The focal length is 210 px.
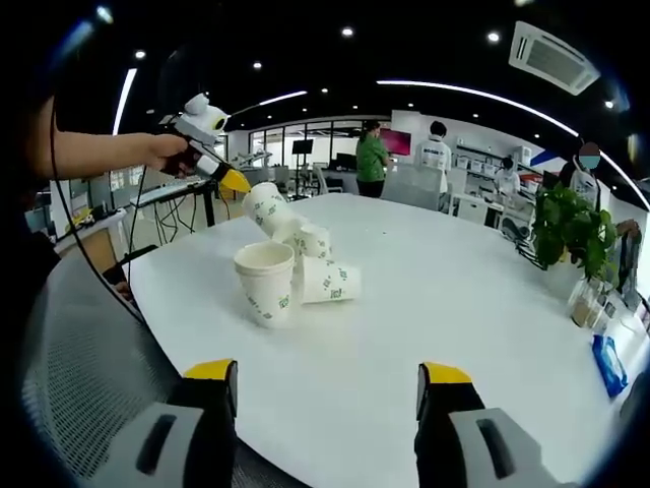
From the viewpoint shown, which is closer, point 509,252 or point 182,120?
point 182,120

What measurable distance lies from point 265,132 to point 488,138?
536.8cm

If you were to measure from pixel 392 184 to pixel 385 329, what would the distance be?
5.124 feet

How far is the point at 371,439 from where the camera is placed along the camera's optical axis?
0.440 ft

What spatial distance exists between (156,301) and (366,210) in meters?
0.806

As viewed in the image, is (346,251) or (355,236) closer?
(346,251)

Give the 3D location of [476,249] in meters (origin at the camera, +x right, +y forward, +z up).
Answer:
(0.485, 0.562, 0.035)

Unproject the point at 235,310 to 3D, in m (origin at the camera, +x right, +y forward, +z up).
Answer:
(-0.130, 0.285, -0.072)

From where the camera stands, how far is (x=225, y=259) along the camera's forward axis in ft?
1.418

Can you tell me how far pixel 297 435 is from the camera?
137 millimetres

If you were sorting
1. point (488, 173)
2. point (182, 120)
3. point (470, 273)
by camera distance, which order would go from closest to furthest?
1. point (182, 120)
2. point (470, 273)
3. point (488, 173)

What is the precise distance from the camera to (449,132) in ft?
11.221

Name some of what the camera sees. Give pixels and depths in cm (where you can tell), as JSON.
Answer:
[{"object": "grey mesh chair", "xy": [91, 366]}, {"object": "upright cup", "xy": [267, 280], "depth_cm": 23.3}]

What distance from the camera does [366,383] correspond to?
192 millimetres

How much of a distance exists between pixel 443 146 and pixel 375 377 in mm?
2397

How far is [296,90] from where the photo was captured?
10.963ft

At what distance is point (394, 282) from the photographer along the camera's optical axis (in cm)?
37.6

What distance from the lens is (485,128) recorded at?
2989 millimetres
